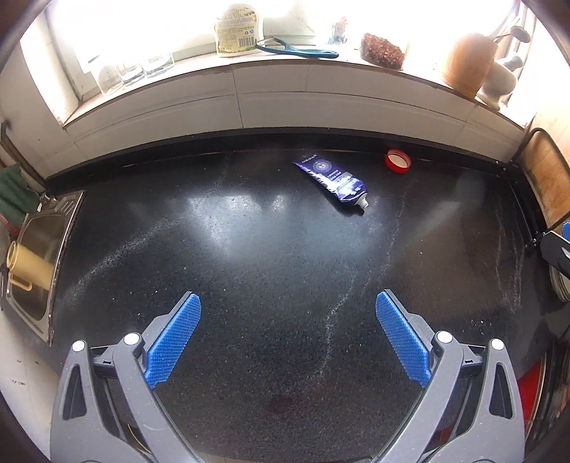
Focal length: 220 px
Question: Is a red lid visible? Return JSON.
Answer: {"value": true}

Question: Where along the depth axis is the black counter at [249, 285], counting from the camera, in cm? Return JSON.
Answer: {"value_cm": 27.6}

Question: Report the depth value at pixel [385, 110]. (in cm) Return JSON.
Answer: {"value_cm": 31.1}

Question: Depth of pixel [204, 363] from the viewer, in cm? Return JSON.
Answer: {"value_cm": 22.8}

